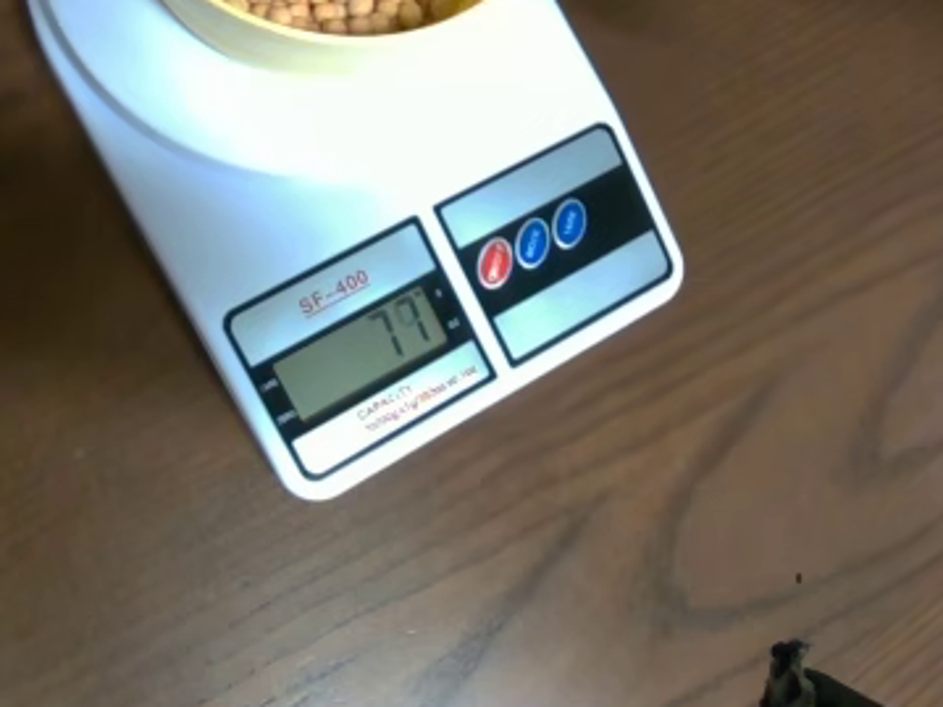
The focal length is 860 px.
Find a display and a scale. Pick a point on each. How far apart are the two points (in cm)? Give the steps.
Display: at (392, 335), depth ≈ 25.5 cm
Scale: at (403, 227), depth ≈ 25.5 cm
Offset across the image ≈ 3.2 cm
Depth offset = 25.5 − 25.5 = 0.0 cm
Total distance = √(offset across the image² + depth offset²) = √(3.2² + 0.0²) = 3.2 cm
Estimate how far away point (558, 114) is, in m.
0.269
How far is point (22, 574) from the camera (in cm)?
24.5
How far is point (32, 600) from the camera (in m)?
0.245
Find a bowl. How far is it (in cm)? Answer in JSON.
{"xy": [287, 48], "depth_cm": 19.5}
